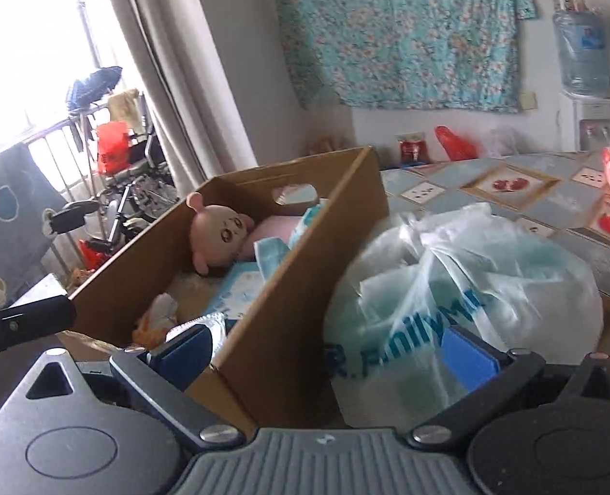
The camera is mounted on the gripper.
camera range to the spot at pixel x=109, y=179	2.126m
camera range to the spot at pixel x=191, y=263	0.566m
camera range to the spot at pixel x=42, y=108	2.188m
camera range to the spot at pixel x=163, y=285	0.517m
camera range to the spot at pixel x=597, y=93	1.186m
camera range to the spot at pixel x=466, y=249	0.259m
